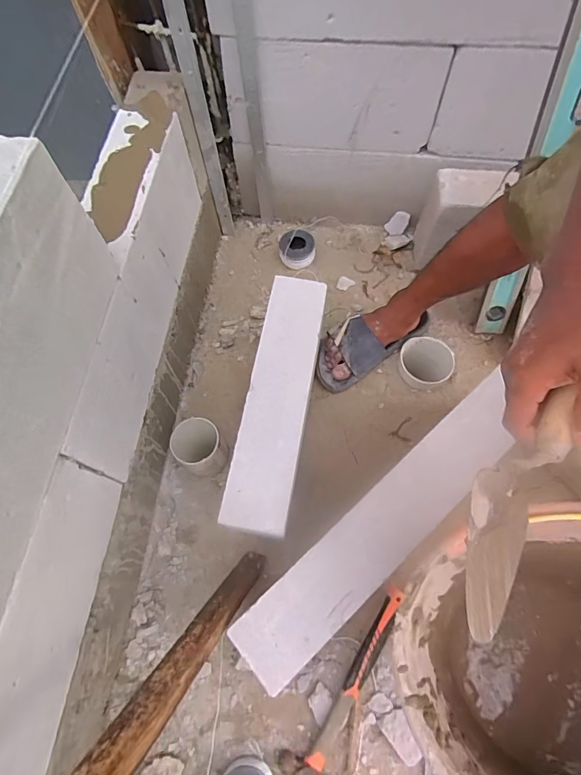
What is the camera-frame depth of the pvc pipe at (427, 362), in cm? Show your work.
Edge pixels: (398, 363), (455, 363)
True span parallel to the image plane ≈ 12.5 cm
Span in pixels = 455 − 398 = 57 px
Focal length ≈ 420 px
Distance = focal length × true span / span in pixels = 420 × 12.5 / 57 = 92.1 cm
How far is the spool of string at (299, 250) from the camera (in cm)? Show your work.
Edge pixels: (297, 229), (297, 270)
True span parallel to the image plane ≈ 10.1 cm
Span in pixels = 270 − 229 = 41 px
Distance = focal length × true span / span in pixels = 420 × 10.1 / 41 = 103.5 cm
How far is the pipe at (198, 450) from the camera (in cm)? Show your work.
Edge pixels: (198, 417), (198, 476)
True span parallel to the image plane ≈ 11.4 cm
Span in pixels = 476 − 417 = 59 px
Distance = focal length × true span / span in pixels = 420 × 11.4 / 59 = 81.2 cm
